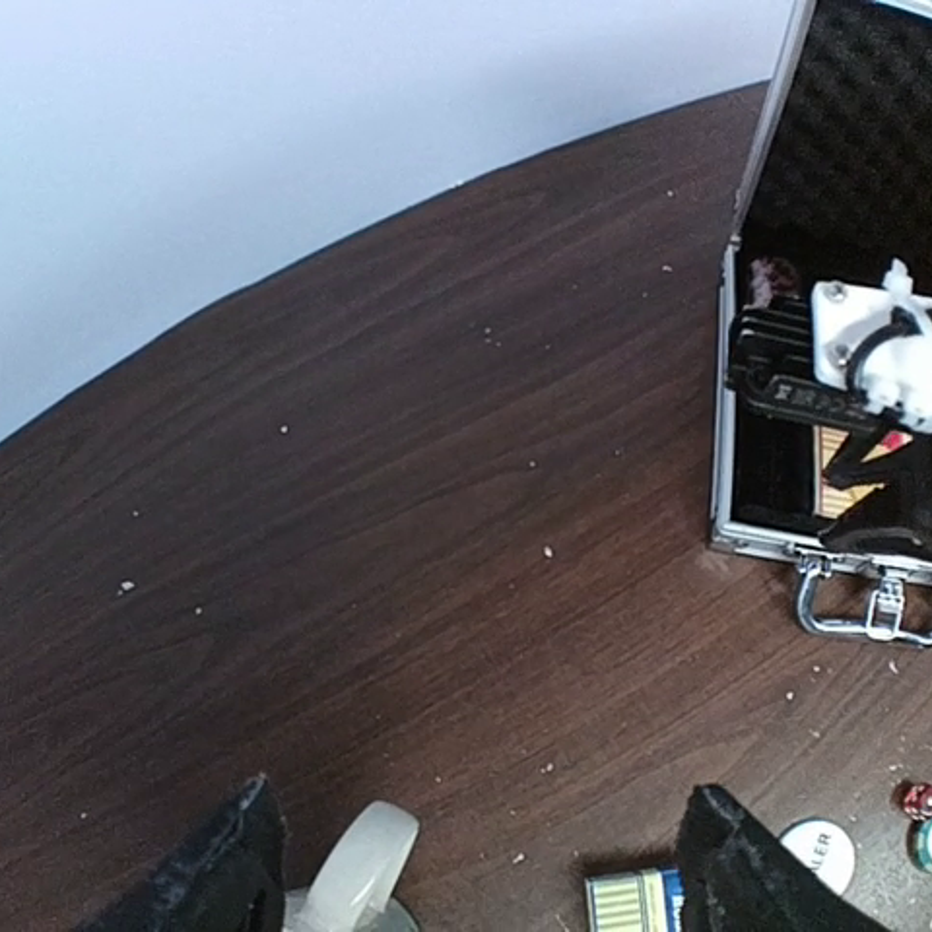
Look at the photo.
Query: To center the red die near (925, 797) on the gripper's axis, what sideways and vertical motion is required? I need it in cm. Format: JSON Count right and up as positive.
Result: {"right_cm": 23.8, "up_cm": -17.3}
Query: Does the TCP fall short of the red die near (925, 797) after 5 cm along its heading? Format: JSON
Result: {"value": true}
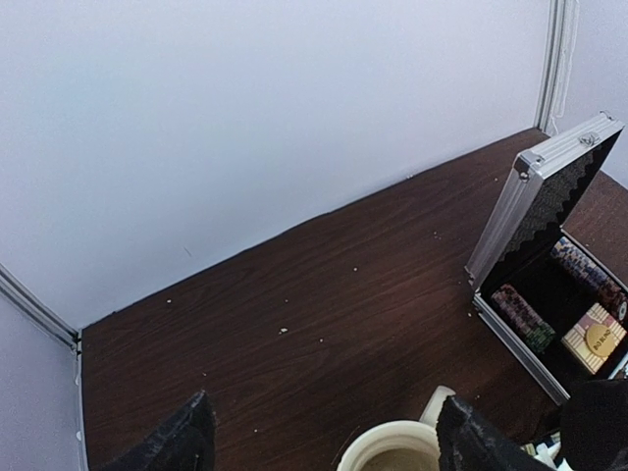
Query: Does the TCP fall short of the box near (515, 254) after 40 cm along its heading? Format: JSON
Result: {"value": false}
